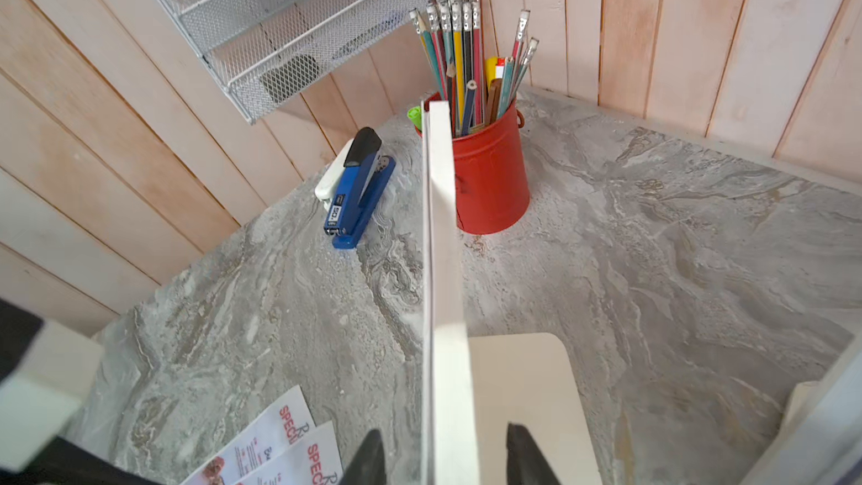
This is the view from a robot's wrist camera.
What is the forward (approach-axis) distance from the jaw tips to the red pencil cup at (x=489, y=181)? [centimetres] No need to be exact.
Approximately 27 centimetres.
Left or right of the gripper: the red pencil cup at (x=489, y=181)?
The answer is right.
